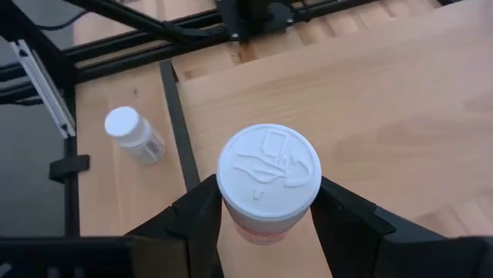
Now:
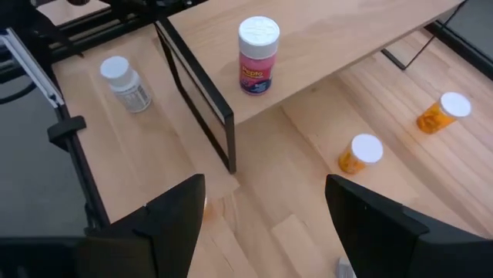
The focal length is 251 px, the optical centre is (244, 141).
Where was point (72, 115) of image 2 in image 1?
[79, 152]
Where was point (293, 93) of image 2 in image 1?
hidden
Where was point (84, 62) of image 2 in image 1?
[109, 87]
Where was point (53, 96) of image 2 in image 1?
[65, 126]
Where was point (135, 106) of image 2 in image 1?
[144, 159]
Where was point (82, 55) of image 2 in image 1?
[108, 79]
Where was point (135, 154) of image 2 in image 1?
[131, 218]
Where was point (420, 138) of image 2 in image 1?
out of view
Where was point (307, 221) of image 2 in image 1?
out of view
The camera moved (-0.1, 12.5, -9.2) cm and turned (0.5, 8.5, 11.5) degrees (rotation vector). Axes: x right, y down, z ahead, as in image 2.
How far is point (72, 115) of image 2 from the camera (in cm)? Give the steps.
In image 1: (79, 152)
Lens distortion: small
Corrected for the turn = (79, 152) rotated by (-0.5, -8.5, -11.5) degrees = (26, 196)
Disparity in y = 196 - 115 = 81 px
Pixels from centre = 196 - 141 = 55 px
Depth = (focal length × move down - pixels from centre × move ahead) / disparity = (251 × 12.5 - 55 × (-9.2)) / 81 = (3137.5 - (-506)) / 81 = 3643.5 / 81 = 45.0 cm
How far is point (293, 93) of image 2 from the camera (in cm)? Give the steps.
In image 1: hidden, so can't triangulate
Depth ≈ 29.4 cm
